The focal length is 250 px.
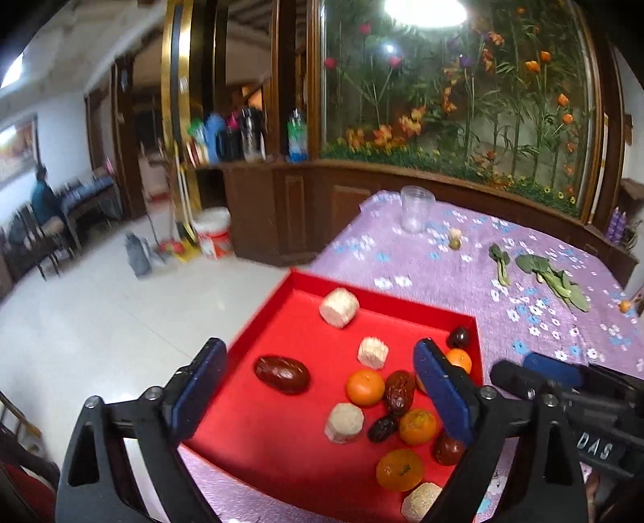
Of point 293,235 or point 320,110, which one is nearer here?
point 320,110

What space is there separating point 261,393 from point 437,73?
1502 millimetres

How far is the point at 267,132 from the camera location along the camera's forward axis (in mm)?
1453

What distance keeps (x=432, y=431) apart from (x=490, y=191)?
52.79 inches

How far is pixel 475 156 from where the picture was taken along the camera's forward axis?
1076 millimetres

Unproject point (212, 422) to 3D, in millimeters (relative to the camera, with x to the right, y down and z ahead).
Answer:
(-93, 130, 169)

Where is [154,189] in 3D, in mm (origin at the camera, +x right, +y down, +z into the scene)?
(-2767, -1355, 3285)

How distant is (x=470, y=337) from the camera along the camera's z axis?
0.767 ft

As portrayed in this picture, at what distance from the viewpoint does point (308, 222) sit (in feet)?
5.290

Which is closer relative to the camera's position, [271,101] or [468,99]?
[468,99]

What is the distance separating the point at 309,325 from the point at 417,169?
49.78 inches

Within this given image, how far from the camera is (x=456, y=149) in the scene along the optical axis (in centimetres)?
110.6

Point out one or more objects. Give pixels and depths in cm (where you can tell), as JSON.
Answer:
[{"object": "small green fruit", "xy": [455, 243], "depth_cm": 44.2}, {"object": "red tray", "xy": [281, 450], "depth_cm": 15.8}, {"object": "clear plastic cup", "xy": [417, 208]}, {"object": "small orange", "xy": [624, 306]}]

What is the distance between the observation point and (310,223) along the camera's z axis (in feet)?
5.326

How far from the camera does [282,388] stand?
19.3 cm

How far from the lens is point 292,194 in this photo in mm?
1479

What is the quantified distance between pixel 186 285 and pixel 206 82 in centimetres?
164.1

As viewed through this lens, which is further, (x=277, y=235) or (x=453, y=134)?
(x=277, y=235)
